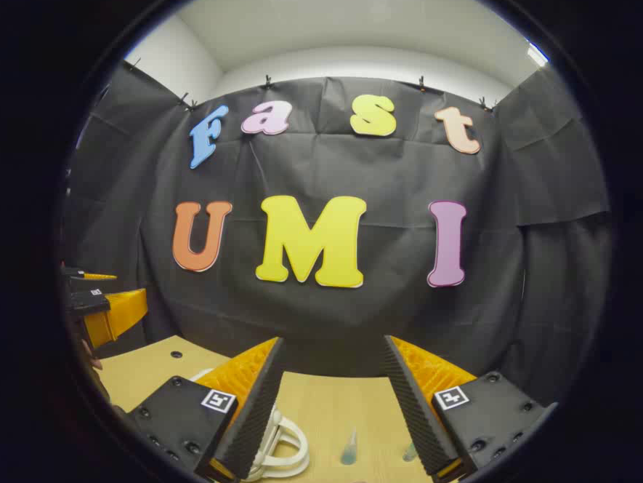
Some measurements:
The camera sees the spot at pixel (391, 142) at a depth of 34.4in.
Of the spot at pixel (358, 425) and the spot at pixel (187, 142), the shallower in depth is the spot at pixel (358, 425).
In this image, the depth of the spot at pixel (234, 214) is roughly 36.7in.
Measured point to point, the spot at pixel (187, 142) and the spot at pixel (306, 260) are 39.7in apart.
